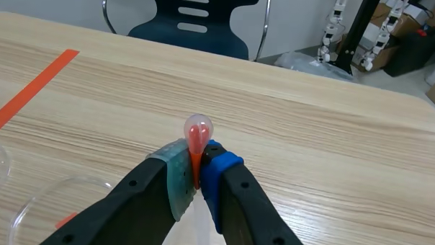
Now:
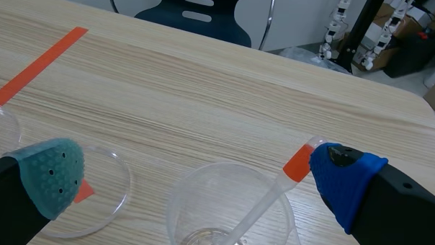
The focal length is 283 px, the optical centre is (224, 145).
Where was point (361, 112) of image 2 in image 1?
[366, 122]
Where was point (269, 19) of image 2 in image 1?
[265, 26]
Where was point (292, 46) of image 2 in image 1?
[289, 51]
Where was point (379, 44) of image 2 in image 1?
[377, 44]
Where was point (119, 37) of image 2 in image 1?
[111, 58]
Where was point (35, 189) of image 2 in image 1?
on the gripper
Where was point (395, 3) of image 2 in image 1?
[390, 2]
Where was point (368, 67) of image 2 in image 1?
[368, 67]
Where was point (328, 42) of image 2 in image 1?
[326, 44]
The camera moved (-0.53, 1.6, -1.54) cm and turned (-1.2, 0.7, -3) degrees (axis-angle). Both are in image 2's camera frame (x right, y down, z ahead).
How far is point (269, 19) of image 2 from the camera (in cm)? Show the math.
In image 1: (265, 26)
Lens distortion: small
Without the rotation = (265, 26) rotated by (1.2, -0.7, 3) degrees = (268, 21)
Parallax in y = 21 - 19 = 2 px, too small to triangulate
Estimated depth ≈ 84.3 cm
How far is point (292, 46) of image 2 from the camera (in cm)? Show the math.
In image 1: (289, 51)
Lens distortion: small
Without the rotation = (289, 51) rotated by (1.2, -0.7, 3) degrees = (291, 48)
Parallax in y = 48 - 46 = 2 px, too small to triangulate
Estimated depth ≈ 162.9 cm
